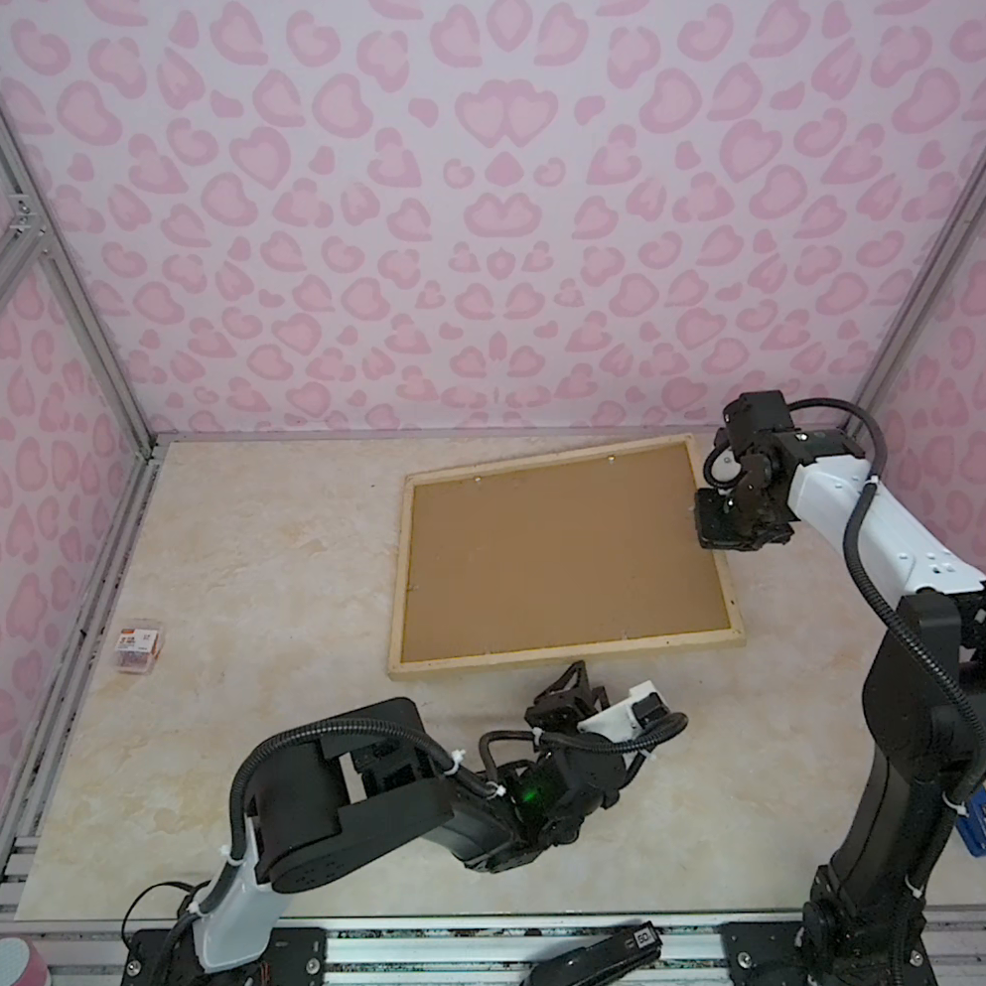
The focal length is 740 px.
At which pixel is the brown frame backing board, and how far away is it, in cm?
(604, 548), 106.7 cm
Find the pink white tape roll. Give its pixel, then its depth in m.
(7, 979), 0.690 m
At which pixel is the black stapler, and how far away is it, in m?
(563, 976), 0.692 m
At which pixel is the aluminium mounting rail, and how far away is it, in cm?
(755, 982), 73.6 cm
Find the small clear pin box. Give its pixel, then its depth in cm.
(137, 649), 96.7 cm
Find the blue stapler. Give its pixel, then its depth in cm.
(981, 830), 80.4 cm
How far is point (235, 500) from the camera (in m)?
1.153
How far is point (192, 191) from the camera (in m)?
0.948
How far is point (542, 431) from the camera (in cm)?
124.5
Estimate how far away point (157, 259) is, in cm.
101.7
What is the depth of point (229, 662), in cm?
97.3
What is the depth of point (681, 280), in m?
1.058
